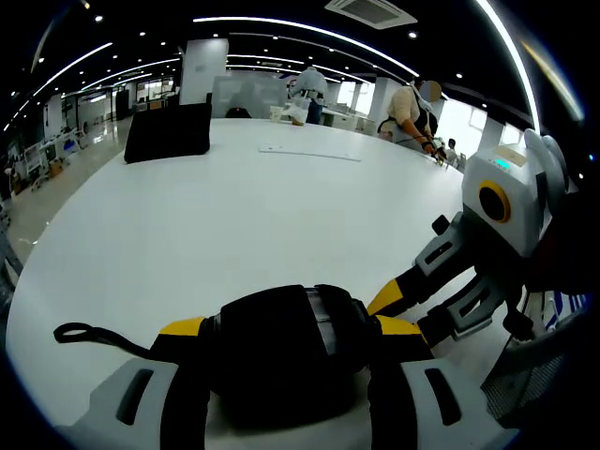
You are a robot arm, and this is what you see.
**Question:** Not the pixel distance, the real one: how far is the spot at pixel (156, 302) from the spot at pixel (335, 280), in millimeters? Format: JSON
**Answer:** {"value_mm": 172}

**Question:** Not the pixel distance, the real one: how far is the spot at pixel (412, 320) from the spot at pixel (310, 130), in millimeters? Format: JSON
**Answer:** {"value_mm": 847}

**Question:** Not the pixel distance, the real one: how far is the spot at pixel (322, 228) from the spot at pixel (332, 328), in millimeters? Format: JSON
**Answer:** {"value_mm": 195}

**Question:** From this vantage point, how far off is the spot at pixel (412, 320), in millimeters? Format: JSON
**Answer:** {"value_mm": 161}

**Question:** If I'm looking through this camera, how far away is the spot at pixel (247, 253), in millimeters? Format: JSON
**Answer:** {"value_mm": 199}

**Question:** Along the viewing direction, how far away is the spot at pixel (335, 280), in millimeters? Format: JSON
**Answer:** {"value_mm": 192}

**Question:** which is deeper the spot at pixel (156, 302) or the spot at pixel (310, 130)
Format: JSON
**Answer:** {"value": "spot at pixel (310, 130)"}

